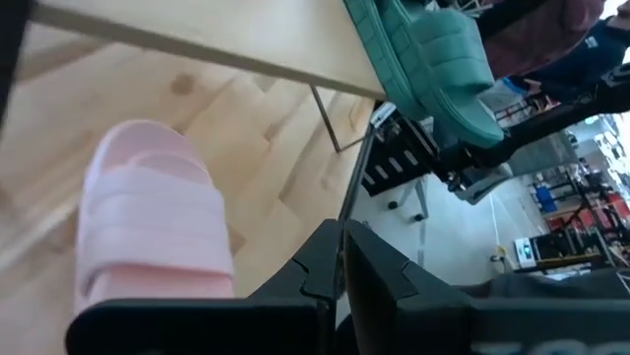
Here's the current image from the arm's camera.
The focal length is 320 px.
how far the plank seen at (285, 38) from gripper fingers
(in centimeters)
18.4 centimetres
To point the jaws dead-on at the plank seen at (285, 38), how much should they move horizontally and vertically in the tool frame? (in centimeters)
3.4 centimetres left, 7.3 centimetres up
